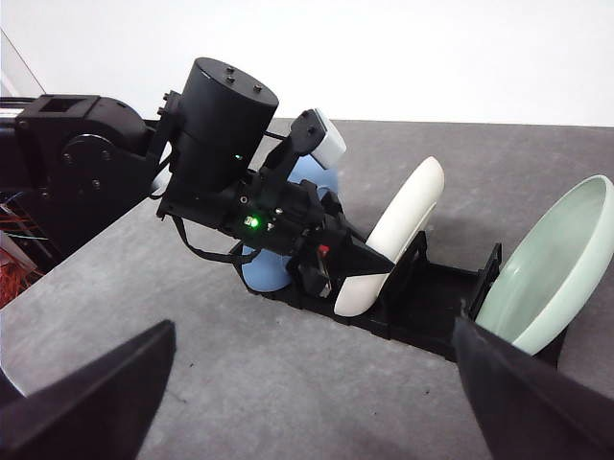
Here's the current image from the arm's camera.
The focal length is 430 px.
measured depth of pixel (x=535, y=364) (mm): 96
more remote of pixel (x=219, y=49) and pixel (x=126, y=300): pixel (x=219, y=49)
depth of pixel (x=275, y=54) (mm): 960
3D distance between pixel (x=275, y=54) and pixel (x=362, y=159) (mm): 340
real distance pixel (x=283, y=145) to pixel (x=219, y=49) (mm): 803
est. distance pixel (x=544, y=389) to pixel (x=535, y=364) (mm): 12
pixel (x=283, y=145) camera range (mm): 364
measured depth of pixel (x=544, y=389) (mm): 85
